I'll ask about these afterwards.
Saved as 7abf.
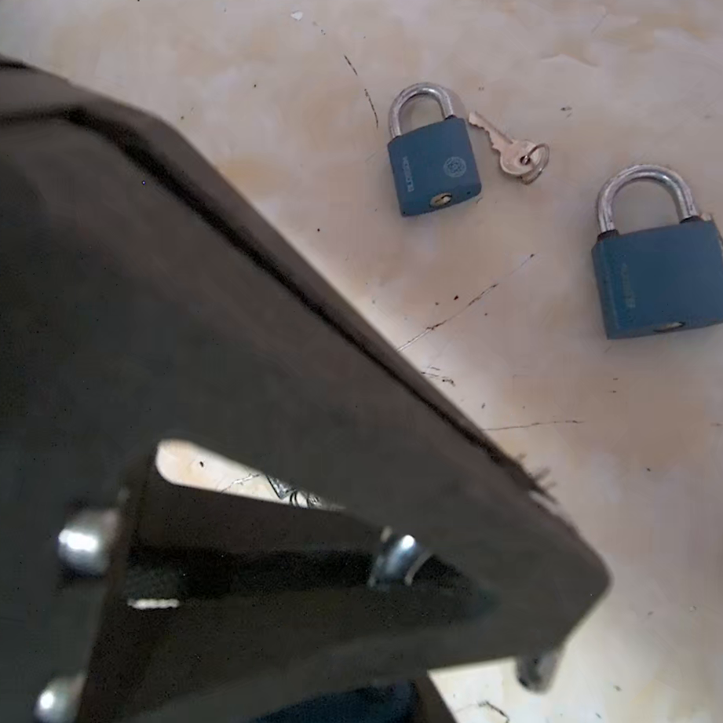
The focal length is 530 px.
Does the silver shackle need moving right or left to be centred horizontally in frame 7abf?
left
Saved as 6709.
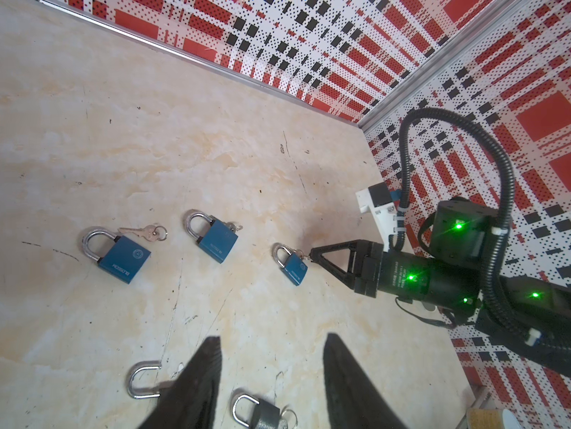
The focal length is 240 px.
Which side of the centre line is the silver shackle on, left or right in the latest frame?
left
